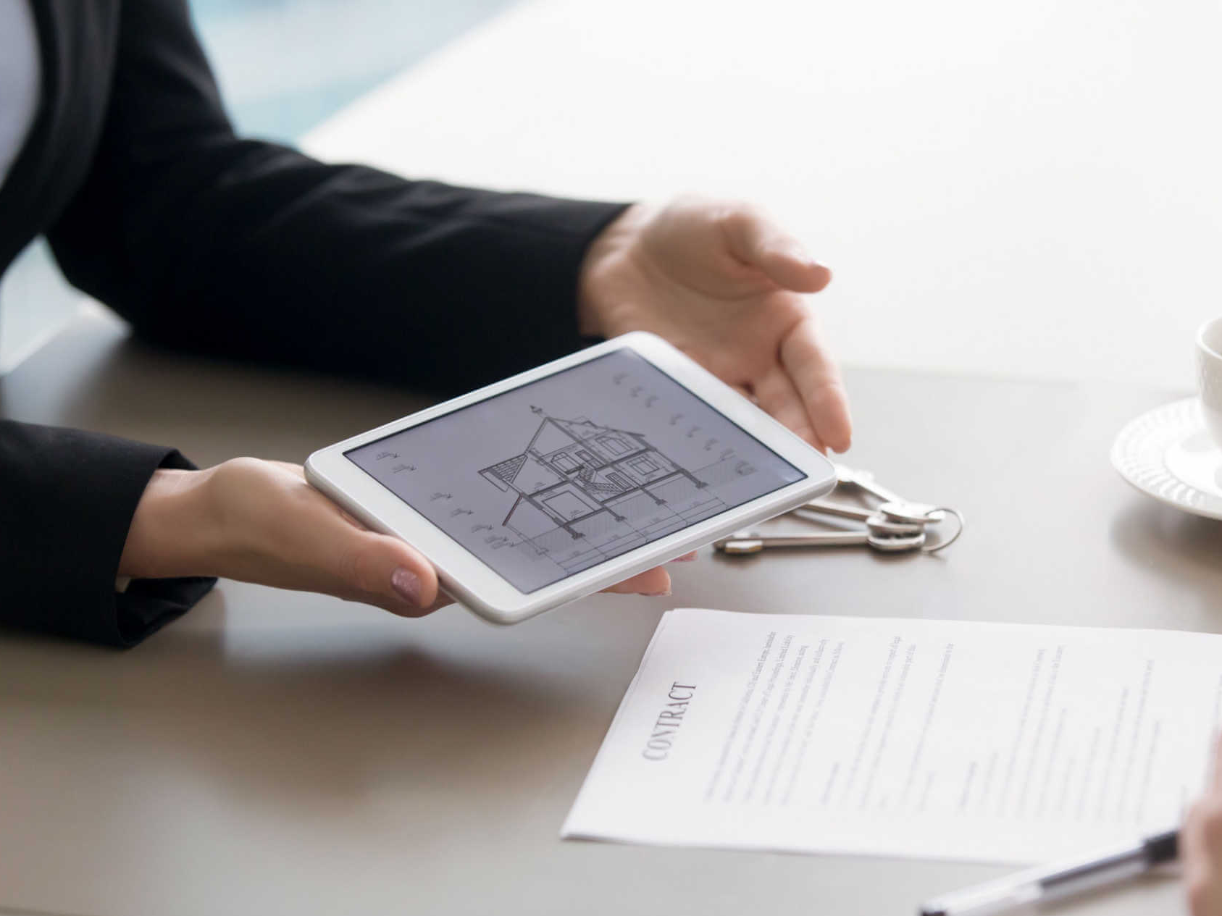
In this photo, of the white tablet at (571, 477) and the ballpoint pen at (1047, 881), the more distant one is the white tablet.
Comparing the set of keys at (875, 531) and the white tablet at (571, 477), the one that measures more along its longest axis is the white tablet.
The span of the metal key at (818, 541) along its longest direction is 3.9 in.
